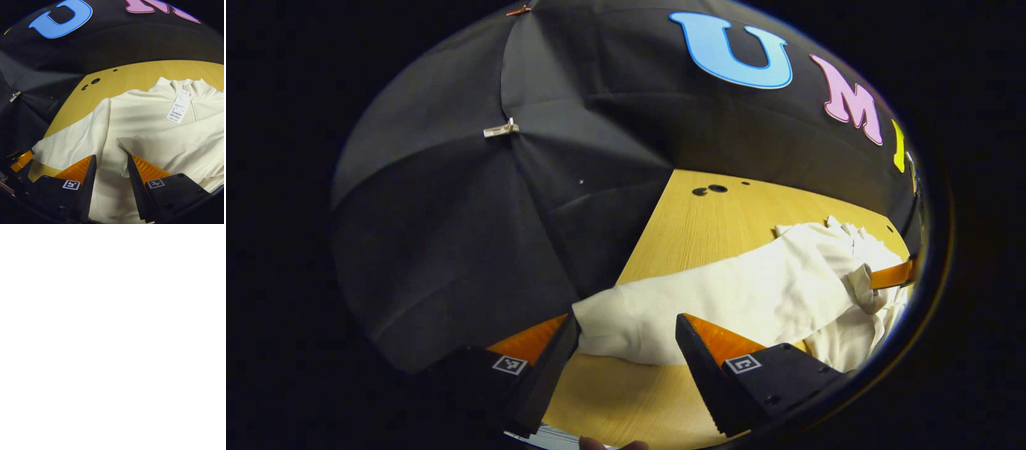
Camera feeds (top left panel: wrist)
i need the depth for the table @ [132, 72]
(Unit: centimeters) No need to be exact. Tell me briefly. Measured from the camera, the table @ [132, 72] is 44 cm away.
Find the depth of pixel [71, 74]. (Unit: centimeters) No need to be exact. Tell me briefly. Along the camera's viewing axis, pixel [71, 74] is 54 cm out.
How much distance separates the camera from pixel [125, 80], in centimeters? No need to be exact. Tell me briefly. In this image, the depth of pixel [125, 80] is roughly 42 cm.
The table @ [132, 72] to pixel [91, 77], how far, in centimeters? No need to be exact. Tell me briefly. The direct distance between the table @ [132, 72] and pixel [91, 77] works out to 27 cm.
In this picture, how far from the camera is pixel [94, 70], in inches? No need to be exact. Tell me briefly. Seen from the camera, pixel [94, 70] lies at a depth of 22 in.
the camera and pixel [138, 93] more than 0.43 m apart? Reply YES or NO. NO
